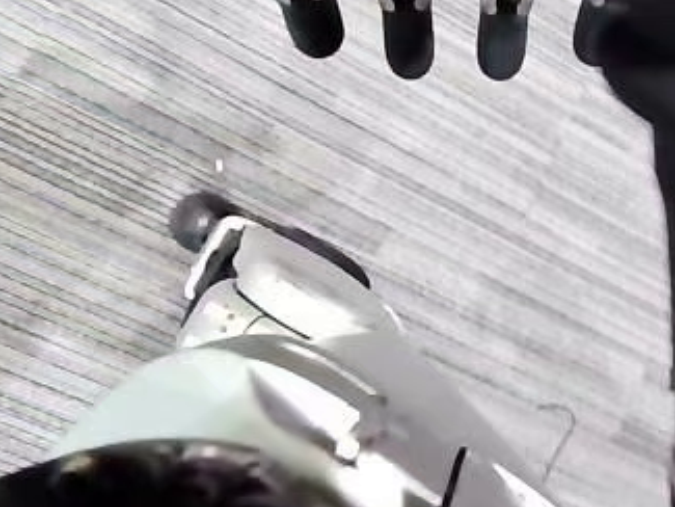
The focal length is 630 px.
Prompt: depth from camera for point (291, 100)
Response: 612 millimetres

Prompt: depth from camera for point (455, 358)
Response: 613 millimetres

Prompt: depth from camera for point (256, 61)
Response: 611 millimetres

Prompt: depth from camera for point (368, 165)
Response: 614 millimetres

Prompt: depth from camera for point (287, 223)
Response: 608 millimetres

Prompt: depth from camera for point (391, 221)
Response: 614 millimetres

